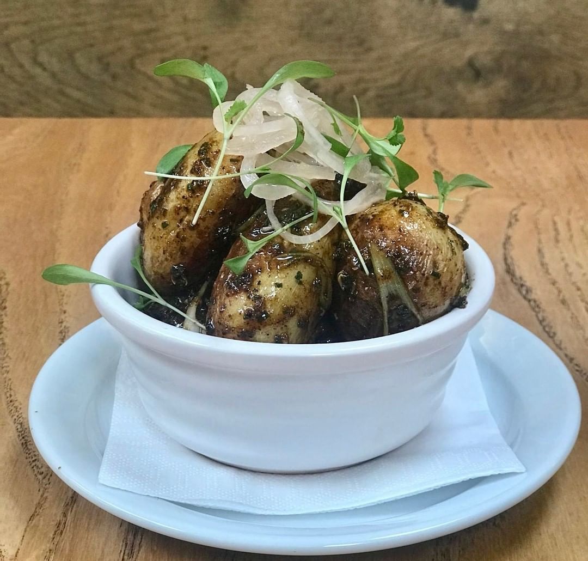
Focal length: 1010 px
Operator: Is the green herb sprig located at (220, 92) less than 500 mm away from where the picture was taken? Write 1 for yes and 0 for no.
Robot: 1
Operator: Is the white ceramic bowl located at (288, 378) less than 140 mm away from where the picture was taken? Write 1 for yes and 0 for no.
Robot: 0
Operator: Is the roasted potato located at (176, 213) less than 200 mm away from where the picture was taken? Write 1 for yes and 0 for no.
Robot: 0
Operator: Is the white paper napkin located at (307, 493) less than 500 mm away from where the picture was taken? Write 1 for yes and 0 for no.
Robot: 1
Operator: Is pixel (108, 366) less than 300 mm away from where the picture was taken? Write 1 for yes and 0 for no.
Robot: 0
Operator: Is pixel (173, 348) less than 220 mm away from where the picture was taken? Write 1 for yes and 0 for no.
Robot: 0
